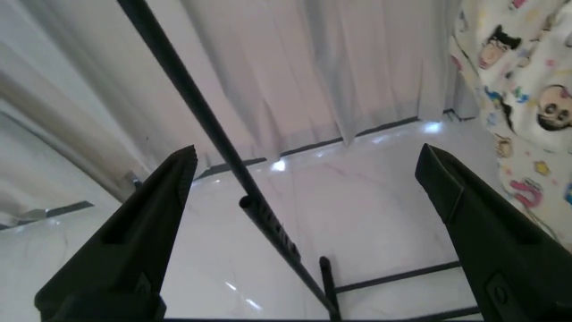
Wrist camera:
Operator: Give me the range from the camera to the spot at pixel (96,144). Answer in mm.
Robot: The spot at pixel (96,144) sits about 1367 mm away.
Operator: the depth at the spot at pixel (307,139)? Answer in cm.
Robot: I'd say 146.7 cm.
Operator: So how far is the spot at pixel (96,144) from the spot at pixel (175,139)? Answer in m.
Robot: 0.375 m or so.
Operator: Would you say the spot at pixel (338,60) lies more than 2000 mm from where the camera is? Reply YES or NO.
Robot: NO
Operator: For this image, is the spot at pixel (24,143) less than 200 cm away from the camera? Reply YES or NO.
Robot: YES
